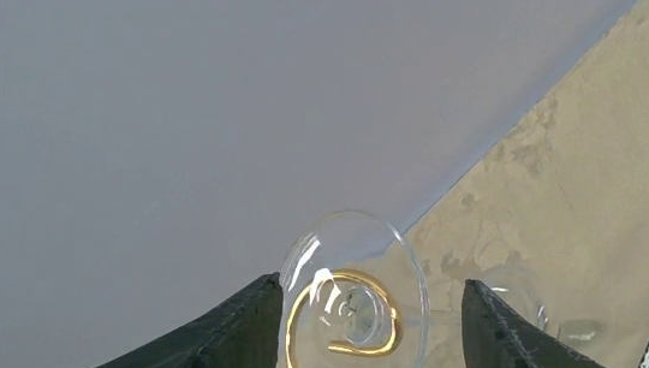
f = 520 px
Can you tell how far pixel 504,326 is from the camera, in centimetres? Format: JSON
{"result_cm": 10.1}
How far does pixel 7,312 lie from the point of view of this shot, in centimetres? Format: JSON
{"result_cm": 44.3}
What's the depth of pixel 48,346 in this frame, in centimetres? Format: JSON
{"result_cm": 48.4}
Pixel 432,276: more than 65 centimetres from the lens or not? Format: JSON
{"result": false}
